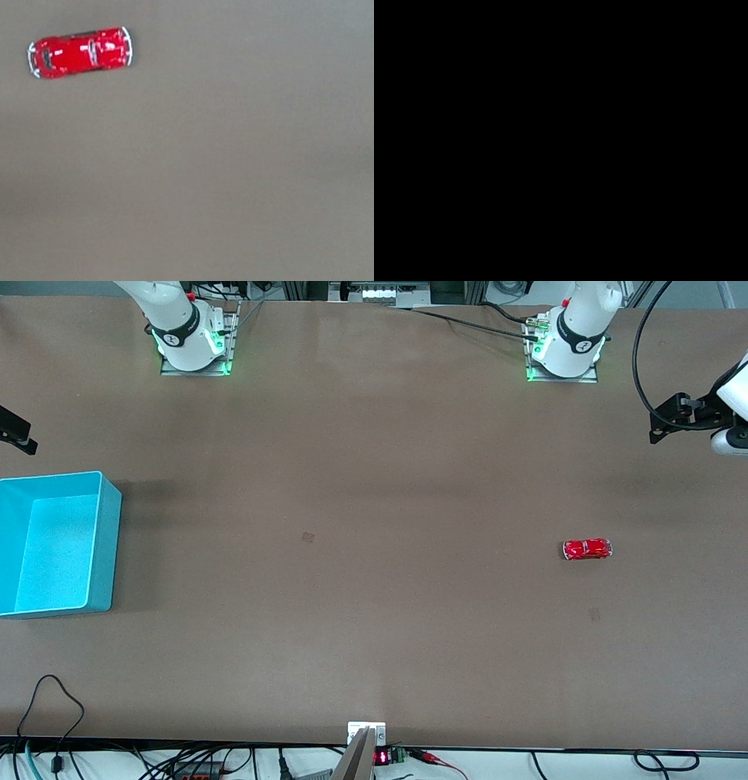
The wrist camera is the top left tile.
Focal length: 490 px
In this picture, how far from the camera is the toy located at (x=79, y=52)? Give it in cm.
Approx. 52.7 cm
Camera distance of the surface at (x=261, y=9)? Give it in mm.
Approx. 567 mm
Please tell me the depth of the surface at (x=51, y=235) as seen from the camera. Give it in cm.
Approx. 60.5 cm
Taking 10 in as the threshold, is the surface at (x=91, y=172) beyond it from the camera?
Yes
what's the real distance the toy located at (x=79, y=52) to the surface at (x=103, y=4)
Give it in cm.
Approx. 6.4 cm
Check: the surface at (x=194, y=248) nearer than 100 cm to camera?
Yes
